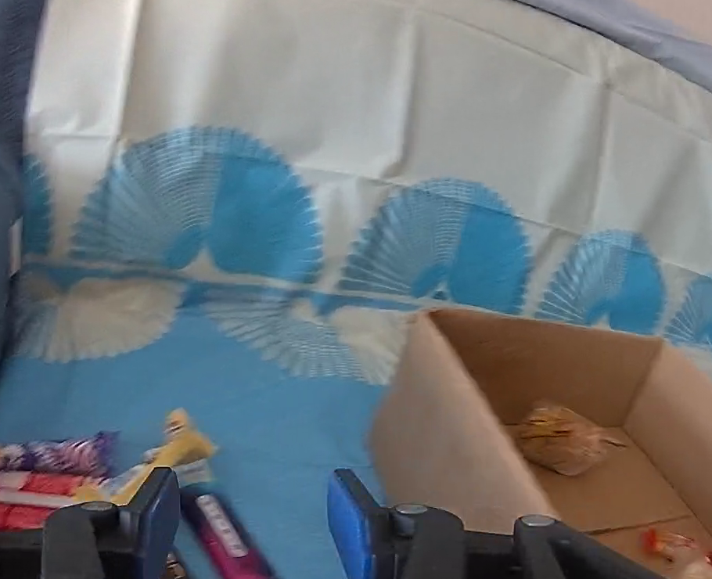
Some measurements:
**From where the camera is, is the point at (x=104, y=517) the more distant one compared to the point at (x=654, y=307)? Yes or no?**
no

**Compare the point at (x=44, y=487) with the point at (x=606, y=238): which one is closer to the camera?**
point at (x=44, y=487)

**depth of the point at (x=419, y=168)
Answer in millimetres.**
672

